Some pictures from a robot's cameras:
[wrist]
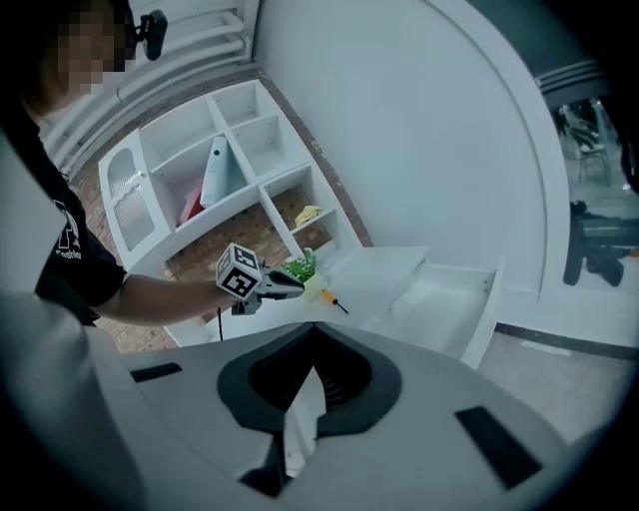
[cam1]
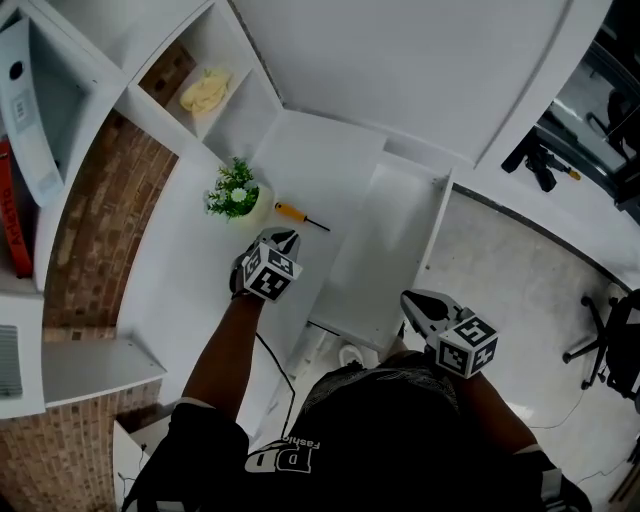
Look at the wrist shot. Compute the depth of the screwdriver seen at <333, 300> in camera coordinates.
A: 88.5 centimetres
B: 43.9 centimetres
B
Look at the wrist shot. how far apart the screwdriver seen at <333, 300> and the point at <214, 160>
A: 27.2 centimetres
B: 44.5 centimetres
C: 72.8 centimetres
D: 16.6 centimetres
C
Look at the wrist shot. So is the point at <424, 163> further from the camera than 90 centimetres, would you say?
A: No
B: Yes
A
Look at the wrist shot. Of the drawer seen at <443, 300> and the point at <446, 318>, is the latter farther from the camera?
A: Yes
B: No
B
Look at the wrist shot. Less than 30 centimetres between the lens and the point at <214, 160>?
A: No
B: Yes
A
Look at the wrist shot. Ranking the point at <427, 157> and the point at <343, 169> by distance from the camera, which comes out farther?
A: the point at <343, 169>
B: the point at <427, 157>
A
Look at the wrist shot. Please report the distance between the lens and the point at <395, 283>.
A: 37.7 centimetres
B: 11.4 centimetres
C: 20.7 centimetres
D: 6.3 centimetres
A
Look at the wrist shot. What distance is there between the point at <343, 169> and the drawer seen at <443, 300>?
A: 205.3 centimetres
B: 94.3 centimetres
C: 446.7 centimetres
B
